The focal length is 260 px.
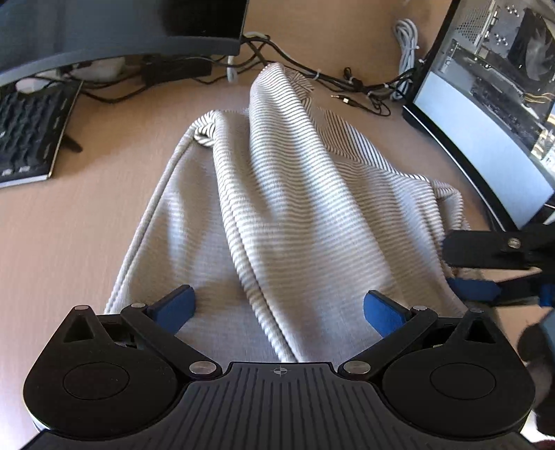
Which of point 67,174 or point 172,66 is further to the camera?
point 172,66

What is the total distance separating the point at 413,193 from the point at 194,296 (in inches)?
8.25

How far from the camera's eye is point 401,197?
0.227m

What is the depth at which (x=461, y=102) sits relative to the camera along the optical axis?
324 mm

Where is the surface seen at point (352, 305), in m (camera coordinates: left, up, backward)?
(-0.046, -0.050, -0.153)

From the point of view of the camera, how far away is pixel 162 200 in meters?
0.171

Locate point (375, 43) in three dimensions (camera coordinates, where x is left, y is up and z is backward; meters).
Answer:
(-0.193, 0.360, -0.401)

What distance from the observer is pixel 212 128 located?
20.6 centimetres

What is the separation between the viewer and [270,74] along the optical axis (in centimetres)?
23.7

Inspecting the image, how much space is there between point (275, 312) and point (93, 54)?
0.283 metres

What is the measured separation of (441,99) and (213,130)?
1.344 ft

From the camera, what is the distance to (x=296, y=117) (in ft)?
0.707

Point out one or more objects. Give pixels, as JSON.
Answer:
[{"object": "monitor", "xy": [114, 29]}, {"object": "dark keyboard", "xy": [30, 134]}]

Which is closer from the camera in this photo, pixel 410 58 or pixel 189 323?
pixel 189 323

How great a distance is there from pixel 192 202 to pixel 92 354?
13.4cm

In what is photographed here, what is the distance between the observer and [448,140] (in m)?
0.362

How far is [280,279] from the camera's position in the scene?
148 millimetres

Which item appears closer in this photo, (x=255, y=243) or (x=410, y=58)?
(x=255, y=243)
